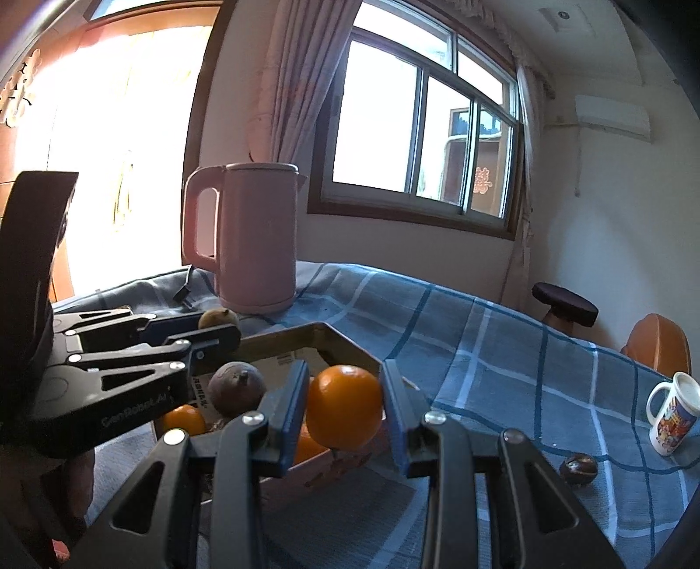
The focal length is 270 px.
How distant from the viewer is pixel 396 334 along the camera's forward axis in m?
0.372

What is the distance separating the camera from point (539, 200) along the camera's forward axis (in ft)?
6.135

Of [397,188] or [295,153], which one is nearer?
[295,153]

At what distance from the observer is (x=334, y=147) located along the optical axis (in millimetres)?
1081

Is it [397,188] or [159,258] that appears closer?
[159,258]

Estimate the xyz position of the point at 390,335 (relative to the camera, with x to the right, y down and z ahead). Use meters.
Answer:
(0.068, 0.050, 0.370)

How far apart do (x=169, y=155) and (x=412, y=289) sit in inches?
43.14

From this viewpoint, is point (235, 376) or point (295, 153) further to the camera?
point (295, 153)

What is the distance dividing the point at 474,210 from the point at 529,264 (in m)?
0.928

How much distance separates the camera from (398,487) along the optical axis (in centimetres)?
16.0

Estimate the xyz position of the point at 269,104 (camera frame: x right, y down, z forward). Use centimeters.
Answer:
(-27.4, -73.5, 78.9)

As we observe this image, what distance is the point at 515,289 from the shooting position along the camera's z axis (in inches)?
81.26

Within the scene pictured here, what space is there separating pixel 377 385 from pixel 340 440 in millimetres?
29

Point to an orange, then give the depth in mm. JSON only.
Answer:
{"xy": [344, 407], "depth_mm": 102}

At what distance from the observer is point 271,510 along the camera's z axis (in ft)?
0.421

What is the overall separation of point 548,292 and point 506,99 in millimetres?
1751

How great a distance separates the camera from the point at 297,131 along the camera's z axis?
86.7 centimetres

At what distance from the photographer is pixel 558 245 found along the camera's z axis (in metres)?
1.816
